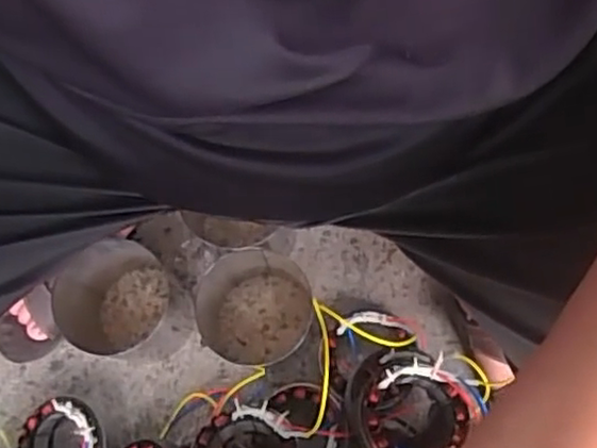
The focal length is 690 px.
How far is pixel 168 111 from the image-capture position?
13.36 inches

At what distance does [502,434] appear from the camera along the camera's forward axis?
26.6 cm

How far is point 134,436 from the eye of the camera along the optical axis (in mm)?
826

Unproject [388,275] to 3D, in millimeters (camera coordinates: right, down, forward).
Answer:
(113, 64, 859)

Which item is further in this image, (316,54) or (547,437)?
(316,54)

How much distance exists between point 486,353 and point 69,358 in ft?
1.643

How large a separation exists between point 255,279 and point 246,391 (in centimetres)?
13.8

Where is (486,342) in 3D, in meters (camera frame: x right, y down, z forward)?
(0.213, 0.134, 0.774)

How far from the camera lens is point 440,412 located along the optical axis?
74.6cm

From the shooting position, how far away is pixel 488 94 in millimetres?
329

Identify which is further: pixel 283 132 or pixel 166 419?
pixel 166 419

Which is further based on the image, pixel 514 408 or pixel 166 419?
pixel 166 419

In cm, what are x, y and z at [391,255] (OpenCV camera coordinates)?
(11.7, 4.0, 86.4)

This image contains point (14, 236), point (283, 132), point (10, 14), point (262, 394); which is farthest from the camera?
point (262, 394)

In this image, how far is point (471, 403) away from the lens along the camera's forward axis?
71.7cm

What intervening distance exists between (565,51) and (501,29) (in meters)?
0.029

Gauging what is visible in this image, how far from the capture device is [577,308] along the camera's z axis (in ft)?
1.016

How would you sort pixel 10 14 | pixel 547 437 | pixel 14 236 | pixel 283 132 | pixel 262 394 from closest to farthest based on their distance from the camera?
1. pixel 547 437
2. pixel 10 14
3. pixel 283 132
4. pixel 14 236
5. pixel 262 394

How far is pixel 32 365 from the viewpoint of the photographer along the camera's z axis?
85.5 cm

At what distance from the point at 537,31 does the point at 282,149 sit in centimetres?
15.2

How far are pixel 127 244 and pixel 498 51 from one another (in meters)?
0.536

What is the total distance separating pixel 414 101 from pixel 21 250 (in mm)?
308

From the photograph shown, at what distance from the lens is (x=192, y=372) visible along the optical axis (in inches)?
33.14
